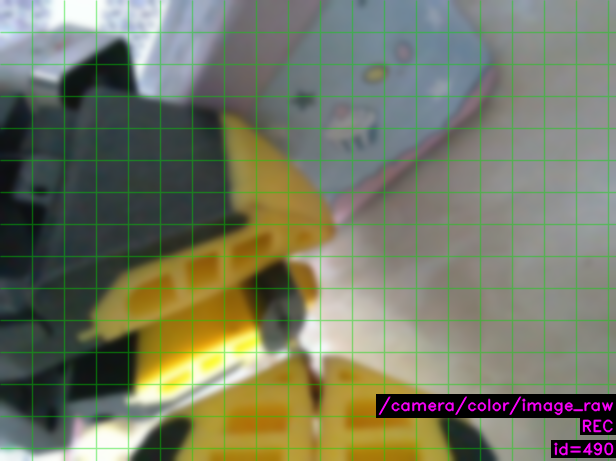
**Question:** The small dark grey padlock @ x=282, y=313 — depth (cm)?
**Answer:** 9.8

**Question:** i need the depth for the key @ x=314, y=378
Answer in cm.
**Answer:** 7.8

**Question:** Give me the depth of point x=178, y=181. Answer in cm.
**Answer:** 8.3

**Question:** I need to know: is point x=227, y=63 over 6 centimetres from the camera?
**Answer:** Yes

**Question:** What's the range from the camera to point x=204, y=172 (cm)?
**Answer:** 8.7

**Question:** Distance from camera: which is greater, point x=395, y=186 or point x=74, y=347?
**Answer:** point x=395, y=186

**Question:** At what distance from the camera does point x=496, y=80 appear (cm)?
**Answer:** 11.4

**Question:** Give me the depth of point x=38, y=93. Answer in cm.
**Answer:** 11.5

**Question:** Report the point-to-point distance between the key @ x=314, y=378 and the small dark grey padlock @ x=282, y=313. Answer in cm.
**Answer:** 2.4

